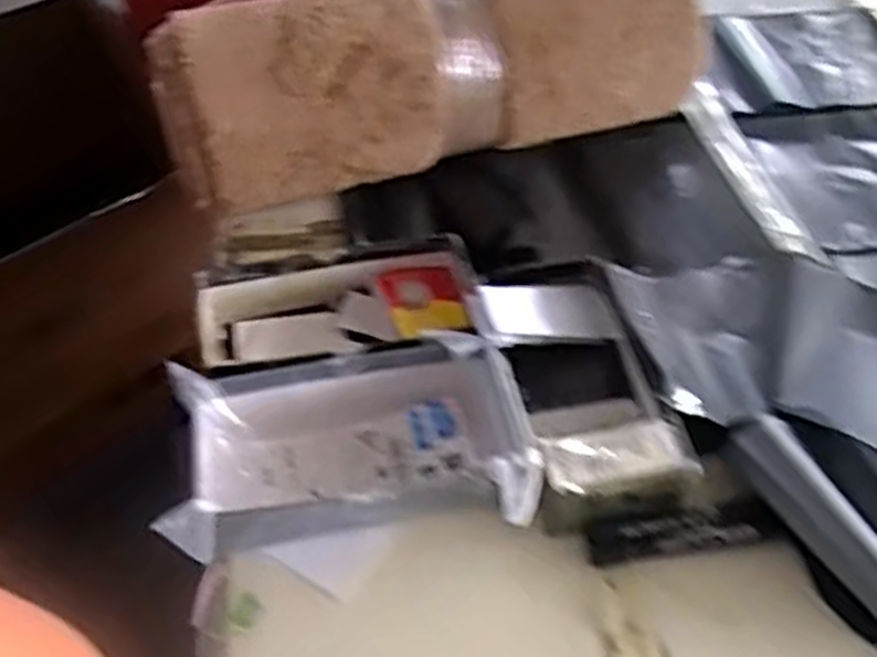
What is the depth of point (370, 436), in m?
0.595
